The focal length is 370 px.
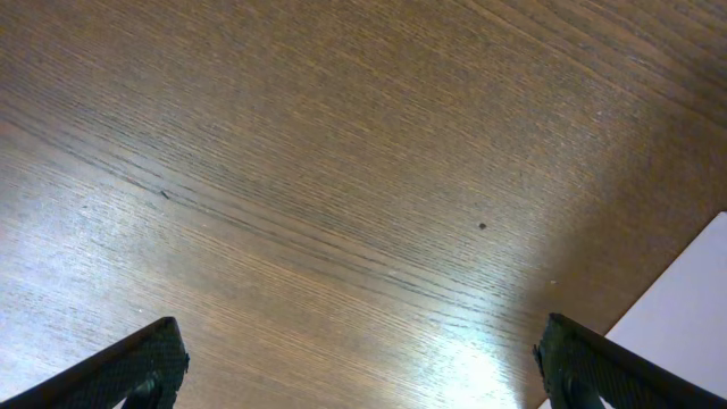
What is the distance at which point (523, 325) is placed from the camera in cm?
24.0

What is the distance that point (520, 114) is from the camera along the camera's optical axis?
192 mm

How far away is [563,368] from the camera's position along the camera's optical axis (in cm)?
8.4

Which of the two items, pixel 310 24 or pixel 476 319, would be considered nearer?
pixel 310 24

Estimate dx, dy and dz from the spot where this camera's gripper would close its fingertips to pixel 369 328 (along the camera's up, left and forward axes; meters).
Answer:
(-0.050, -0.004, 0.154)

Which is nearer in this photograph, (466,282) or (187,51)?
(187,51)

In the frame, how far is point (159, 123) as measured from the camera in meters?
0.207

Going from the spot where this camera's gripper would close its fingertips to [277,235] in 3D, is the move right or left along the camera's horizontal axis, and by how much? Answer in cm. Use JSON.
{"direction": "left", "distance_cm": 5.3}

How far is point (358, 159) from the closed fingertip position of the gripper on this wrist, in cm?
12.6

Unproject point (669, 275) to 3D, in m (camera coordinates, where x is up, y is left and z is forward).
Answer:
(-0.042, -0.182, 0.217)

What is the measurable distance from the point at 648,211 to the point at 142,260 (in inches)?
12.22

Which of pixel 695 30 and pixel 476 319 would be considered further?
pixel 476 319

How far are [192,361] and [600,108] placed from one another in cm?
31.0

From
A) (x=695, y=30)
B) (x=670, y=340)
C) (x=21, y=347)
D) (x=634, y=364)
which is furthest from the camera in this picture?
(x=21, y=347)

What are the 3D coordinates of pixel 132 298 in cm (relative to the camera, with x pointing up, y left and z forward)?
(-6.4, 16.1, 25.3)

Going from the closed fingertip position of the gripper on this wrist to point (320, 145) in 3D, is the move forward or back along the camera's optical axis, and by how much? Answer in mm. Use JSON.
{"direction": "forward", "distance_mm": 110}

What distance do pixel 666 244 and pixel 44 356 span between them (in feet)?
1.428

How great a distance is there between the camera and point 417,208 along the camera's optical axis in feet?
0.706

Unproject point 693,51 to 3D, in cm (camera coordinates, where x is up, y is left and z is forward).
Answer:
(7.4, -15.8, 17.6)

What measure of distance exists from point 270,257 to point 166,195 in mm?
73

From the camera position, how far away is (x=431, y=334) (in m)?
0.248

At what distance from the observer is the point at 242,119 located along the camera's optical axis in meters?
0.203

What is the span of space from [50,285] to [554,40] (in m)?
0.348

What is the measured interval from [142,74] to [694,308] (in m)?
0.349

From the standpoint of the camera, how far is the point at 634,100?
186mm

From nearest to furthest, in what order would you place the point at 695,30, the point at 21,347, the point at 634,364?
1. the point at 634,364
2. the point at 695,30
3. the point at 21,347

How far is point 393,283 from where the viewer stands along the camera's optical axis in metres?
0.235
